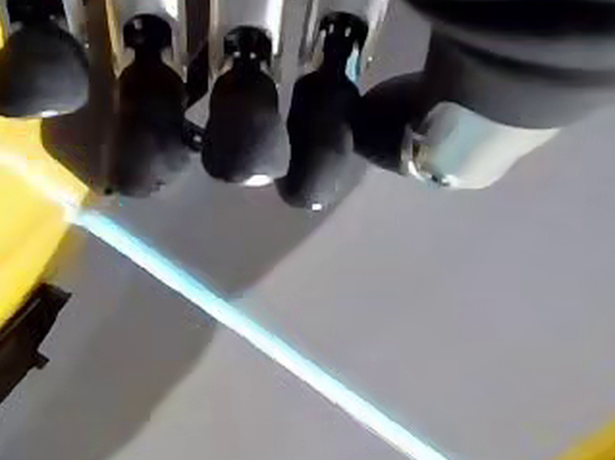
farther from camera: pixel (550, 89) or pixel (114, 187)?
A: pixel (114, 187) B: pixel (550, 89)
A: pixel (114, 187)
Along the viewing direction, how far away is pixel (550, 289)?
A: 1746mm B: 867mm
B: 867mm
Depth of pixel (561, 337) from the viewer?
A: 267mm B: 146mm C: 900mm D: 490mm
C: 900mm
